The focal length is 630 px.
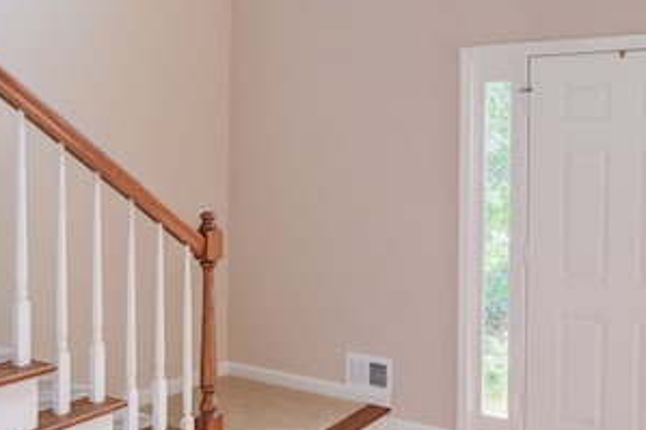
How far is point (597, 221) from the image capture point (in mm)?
2801

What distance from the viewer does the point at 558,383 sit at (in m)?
2.99

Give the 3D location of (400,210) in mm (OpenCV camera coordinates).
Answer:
(448, -28, 3452)

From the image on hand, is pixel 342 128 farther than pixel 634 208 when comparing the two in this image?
Yes

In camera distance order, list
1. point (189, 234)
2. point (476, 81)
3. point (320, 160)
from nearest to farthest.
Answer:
point (189, 234) < point (476, 81) < point (320, 160)

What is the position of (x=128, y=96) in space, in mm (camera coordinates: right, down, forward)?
(-1015, -664, 3673)

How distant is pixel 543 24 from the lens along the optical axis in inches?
113

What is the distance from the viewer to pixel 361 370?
368cm

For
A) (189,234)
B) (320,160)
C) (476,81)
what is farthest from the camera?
(320,160)

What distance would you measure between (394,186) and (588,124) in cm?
113

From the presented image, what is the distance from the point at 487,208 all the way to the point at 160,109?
196 centimetres

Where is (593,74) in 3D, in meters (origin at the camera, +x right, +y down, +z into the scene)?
(1.28, -0.67, 2.74)

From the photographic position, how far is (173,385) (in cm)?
390

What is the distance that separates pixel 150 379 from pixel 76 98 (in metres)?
1.58

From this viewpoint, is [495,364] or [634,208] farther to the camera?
[495,364]

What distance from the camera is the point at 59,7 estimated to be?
336 cm

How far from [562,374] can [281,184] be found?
198cm

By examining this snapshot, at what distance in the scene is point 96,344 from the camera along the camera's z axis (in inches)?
91.6

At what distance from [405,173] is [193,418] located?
1.56 m

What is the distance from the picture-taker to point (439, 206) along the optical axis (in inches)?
130

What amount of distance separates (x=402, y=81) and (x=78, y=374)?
7.30ft

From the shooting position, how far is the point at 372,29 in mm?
3471

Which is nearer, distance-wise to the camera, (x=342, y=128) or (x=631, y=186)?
(x=631, y=186)
